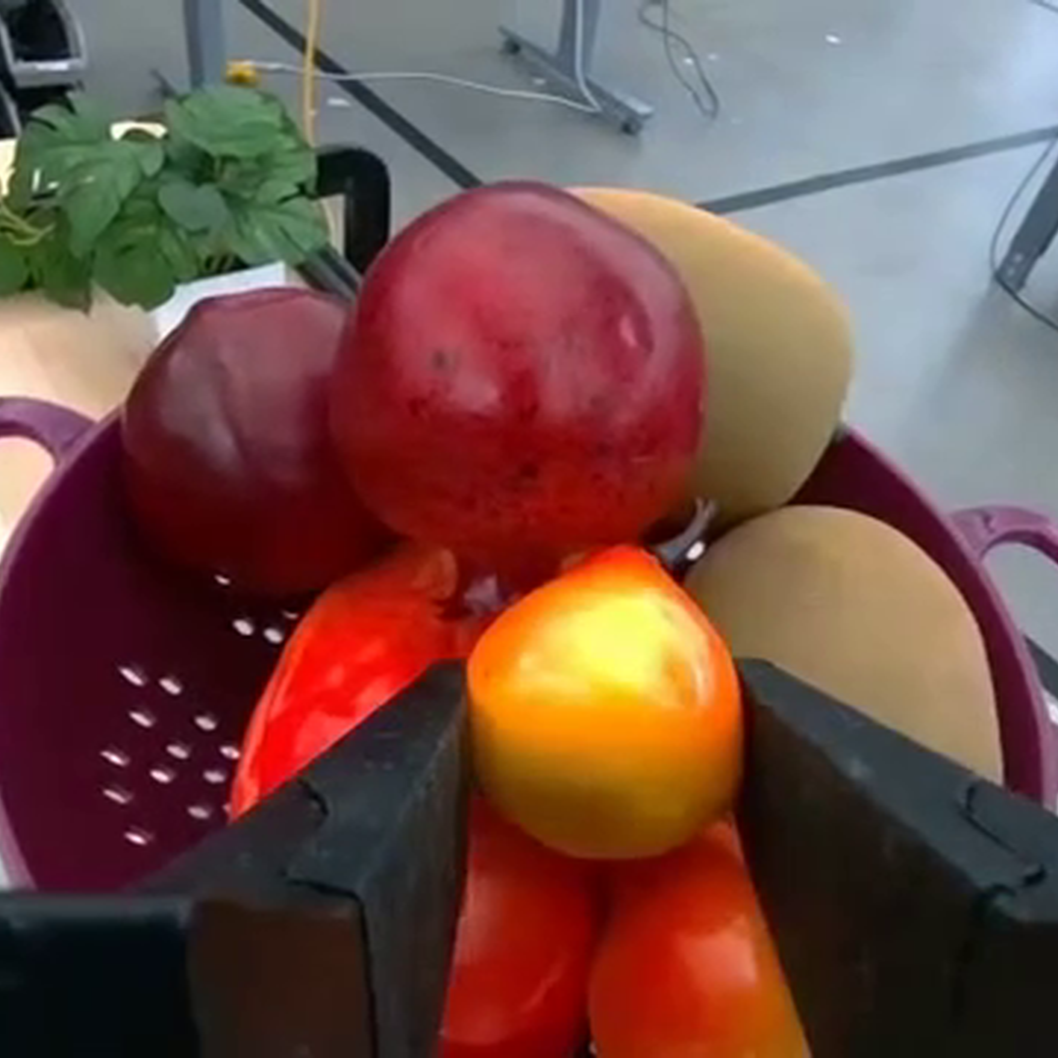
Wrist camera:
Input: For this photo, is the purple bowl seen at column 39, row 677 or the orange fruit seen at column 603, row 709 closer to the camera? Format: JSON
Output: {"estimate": "orange fruit"}
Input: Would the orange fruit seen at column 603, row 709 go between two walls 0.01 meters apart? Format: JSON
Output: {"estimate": false}
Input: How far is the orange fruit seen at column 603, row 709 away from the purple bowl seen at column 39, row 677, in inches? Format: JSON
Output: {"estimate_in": 3.2}
